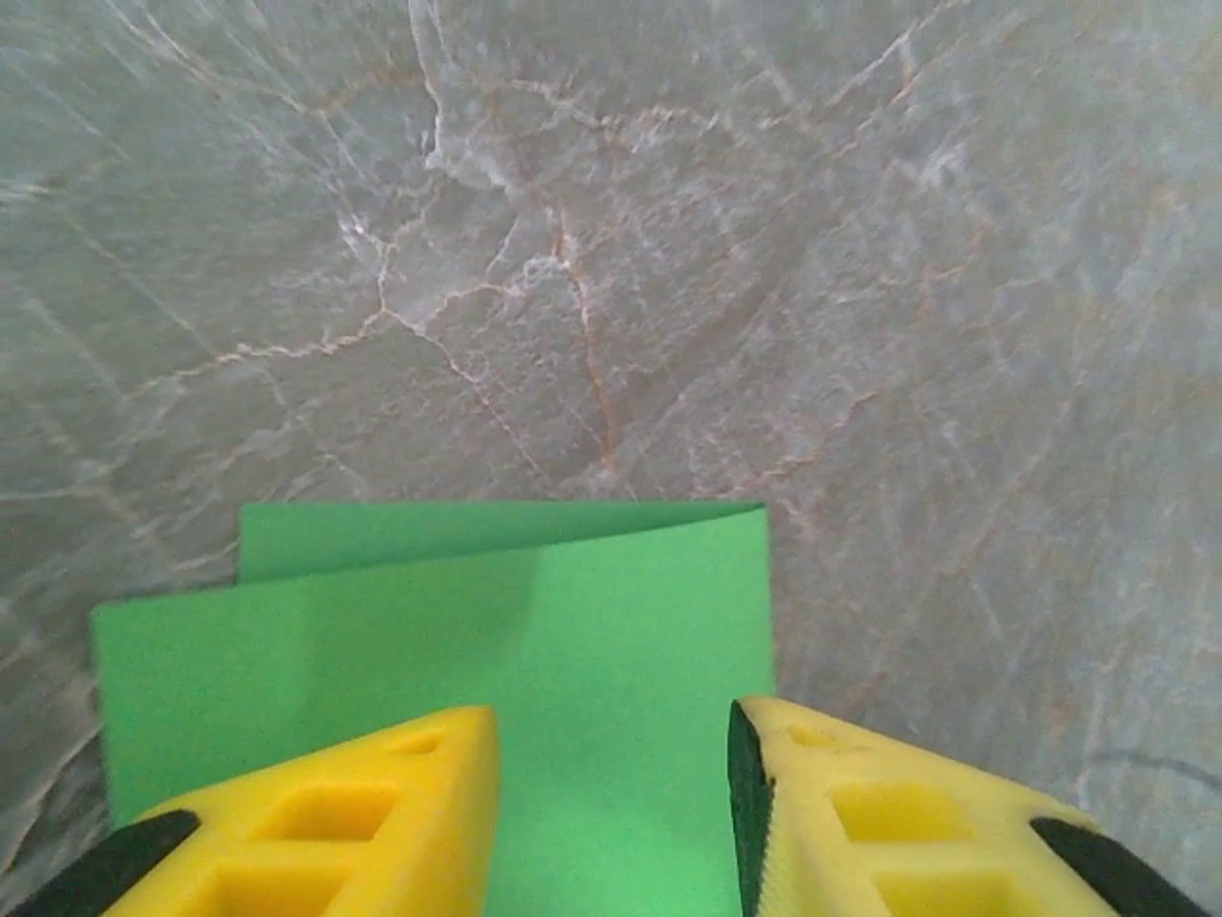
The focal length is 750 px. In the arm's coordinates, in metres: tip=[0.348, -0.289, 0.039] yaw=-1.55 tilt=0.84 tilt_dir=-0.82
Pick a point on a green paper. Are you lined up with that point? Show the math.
Green paper: pixel (613, 648)
Spot straight below the gripper: (521, 706)
Error right in the picture ≈ 0.017 m
Error up in the picture ≈ 0.007 m
Picture right, in the arm's axes = (cos(yaw), sin(yaw)) = (cos(-1.55), sin(-1.55)) = (0.021, -1.000)
Picture up, in the arm's axes = (-sin(yaw), cos(yaw)) = (1.000, 0.021)
Move = error right × picture right + error up × picture up = 0.017 × (0.021, -1.000) + 0.007 × (1.000, 0.021) = (0.007, -0.017) m
Target = tip + move = (0.348, -0.289) + (0.007, -0.017) = (0.355, -0.306) m
Length of the move = √(0.007² + (-0.017)²) = 0.018 m
Lined up (within 0.02 m)? 0.018 < 0.02, so yes
